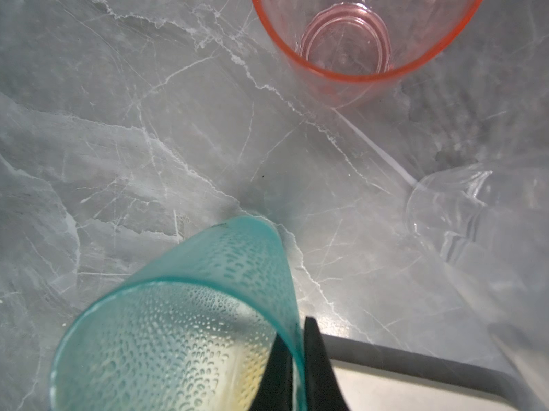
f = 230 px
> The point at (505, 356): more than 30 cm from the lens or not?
No
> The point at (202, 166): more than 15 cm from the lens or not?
Yes
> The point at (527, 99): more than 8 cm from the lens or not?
Yes
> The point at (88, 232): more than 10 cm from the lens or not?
Yes
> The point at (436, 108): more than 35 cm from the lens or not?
No
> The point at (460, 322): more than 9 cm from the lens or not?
Yes
